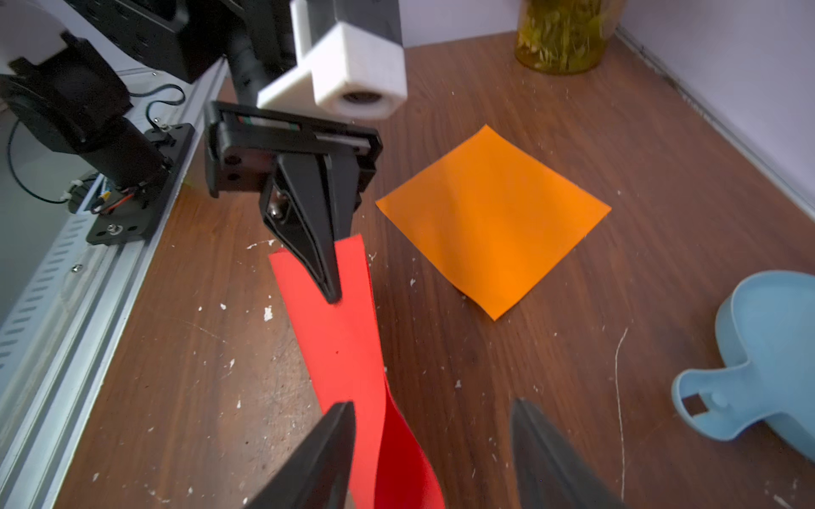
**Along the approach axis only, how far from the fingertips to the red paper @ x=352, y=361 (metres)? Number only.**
0.051

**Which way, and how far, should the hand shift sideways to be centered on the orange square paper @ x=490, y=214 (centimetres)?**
right by 7.9

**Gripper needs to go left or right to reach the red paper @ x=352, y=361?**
left

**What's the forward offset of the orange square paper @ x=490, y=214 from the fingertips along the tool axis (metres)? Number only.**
0.251

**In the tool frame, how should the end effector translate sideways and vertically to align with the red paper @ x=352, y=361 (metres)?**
left by 0.037, then down by 0.029

